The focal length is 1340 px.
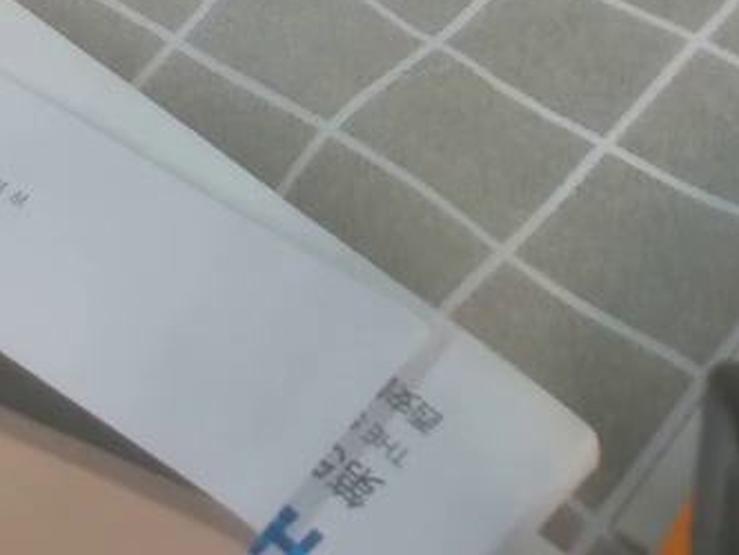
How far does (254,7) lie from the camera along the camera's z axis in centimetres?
31.9

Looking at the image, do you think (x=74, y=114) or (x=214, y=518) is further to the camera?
(x=74, y=114)

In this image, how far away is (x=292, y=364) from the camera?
0.734 ft

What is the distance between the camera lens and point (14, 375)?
0.227m

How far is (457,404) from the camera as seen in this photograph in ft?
0.726

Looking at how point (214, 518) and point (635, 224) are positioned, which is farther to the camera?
point (635, 224)

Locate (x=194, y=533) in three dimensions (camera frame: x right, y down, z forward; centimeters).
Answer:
(-2.7, 3.9, 20.8)

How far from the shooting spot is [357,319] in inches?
8.97

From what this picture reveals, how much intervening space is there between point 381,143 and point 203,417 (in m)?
0.094

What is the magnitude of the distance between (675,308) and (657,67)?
66 mm

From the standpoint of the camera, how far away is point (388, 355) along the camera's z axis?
0.736 ft

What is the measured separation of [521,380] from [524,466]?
16 millimetres

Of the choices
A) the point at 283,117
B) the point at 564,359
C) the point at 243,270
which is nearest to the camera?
the point at 243,270

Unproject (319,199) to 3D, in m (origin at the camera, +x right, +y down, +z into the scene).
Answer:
(-0.011, -0.016, 0.283)

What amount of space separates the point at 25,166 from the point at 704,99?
5.76 inches

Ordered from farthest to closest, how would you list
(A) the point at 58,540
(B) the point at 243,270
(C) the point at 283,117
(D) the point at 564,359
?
1. (C) the point at 283,117
2. (D) the point at 564,359
3. (B) the point at 243,270
4. (A) the point at 58,540

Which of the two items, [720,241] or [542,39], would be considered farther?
[542,39]

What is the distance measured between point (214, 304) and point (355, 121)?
0.080 metres

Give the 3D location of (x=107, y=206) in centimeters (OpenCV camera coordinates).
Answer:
(-4.7, -1.3, 24.3)

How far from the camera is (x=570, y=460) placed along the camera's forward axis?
219 millimetres

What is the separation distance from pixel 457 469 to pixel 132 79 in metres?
0.136

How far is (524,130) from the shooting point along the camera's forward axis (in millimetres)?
293

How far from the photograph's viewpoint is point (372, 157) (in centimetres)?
28.9
